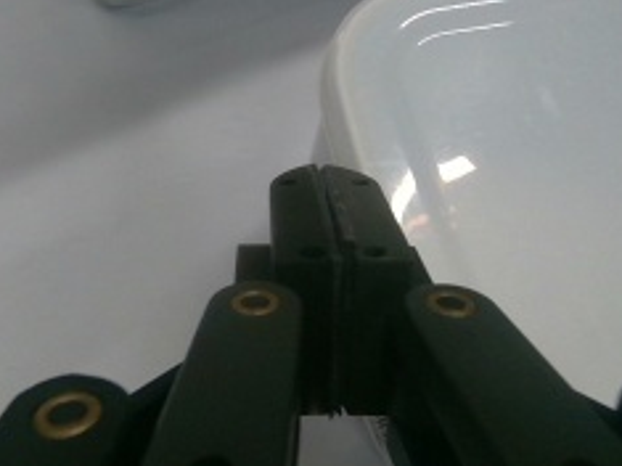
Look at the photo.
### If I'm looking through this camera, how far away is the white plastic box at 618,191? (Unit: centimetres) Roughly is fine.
19 cm

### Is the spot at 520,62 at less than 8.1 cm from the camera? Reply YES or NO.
NO

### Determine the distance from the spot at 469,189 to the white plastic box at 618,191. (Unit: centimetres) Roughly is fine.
5 cm

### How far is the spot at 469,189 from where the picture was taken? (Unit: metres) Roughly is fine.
0.18 m

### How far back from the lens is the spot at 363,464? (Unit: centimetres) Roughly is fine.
14 cm

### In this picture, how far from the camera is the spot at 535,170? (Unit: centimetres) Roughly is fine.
19 cm

